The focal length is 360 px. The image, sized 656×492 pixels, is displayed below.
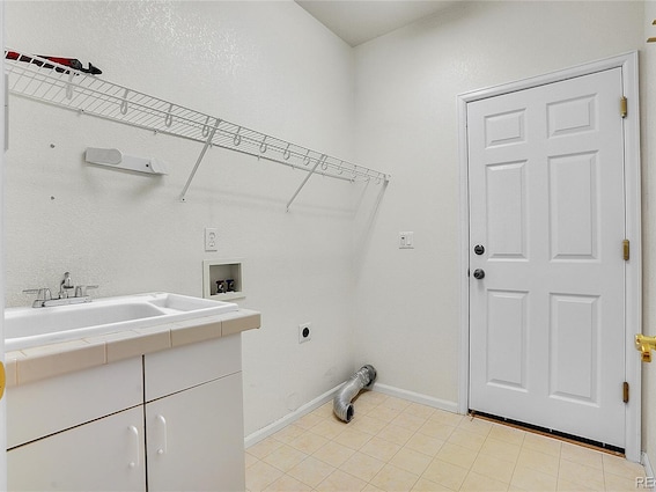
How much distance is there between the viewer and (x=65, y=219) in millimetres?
1322

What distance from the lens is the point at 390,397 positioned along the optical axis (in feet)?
8.36

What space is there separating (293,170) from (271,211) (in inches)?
12.7

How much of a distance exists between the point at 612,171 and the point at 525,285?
724 millimetres

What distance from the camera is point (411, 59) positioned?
2468mm

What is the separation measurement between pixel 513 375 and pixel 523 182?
3.71ft

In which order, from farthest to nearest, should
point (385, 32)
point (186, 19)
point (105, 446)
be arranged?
point (385, 32) > point (186, 19) > point (105, 446)

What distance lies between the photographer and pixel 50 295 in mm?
1206

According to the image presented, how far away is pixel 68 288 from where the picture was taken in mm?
1266

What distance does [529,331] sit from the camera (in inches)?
80.6

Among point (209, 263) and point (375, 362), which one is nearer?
point (209, 263)

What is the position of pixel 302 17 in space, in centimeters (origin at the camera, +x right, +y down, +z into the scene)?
(-16, -147, 235)

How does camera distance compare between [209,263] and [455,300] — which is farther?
[455,300]

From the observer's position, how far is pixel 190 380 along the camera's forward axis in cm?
103

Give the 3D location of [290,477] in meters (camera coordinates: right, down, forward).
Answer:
(-0.17, 1.07, 1.69)

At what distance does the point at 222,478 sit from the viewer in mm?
1092

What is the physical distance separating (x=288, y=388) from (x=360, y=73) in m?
2.29

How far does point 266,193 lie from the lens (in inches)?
82.3

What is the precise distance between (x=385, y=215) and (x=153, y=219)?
1.55 meters

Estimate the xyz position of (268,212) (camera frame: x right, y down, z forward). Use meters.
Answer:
(-0.34, -0.19, 2.11)

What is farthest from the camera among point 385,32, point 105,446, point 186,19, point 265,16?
point 385,32

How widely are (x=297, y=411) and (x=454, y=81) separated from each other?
2.29 m

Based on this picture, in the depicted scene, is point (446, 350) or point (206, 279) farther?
point (446, 350)
